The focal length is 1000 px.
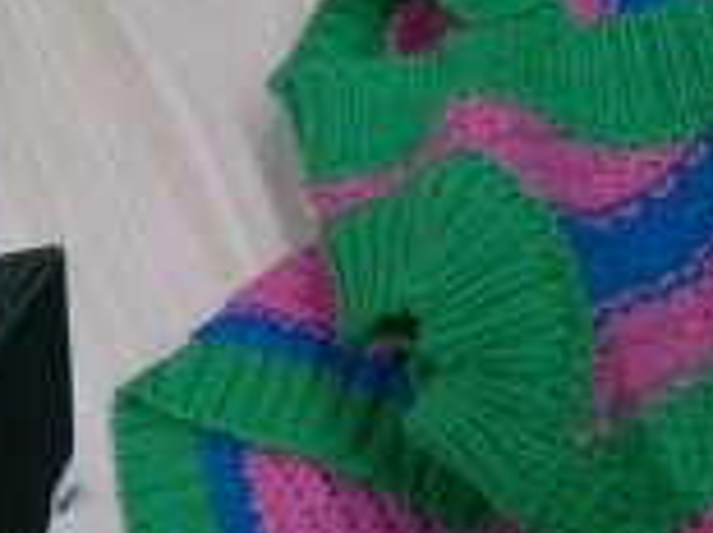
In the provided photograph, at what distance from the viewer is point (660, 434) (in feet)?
0.432

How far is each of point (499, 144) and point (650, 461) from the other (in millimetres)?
49

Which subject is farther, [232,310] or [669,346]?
[232,310]

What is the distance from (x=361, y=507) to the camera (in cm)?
18.6

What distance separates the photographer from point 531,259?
0.441 ft

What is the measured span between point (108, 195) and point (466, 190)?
96 mm

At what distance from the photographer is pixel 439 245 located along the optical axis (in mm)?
143

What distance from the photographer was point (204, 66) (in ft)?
0.717

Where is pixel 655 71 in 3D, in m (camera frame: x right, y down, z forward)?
(0.047, -0.031, 0.160)

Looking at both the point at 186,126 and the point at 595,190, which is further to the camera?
the point at 186,126

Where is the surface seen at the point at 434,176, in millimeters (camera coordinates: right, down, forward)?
(12, -14, 152)

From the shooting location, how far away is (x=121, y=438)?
0.190 m

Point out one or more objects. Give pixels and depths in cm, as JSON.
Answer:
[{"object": "striped knit sweater", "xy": [586, 305], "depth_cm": 13.5}]

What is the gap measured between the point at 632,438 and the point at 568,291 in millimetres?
20

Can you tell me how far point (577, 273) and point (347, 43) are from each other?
0.297ft

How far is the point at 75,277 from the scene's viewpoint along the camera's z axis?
0.205 metres

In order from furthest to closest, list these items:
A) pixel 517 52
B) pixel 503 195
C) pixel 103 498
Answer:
pixel 103 498, pixel 517 52, pixel 503 195

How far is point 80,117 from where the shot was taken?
21.6 centimetres
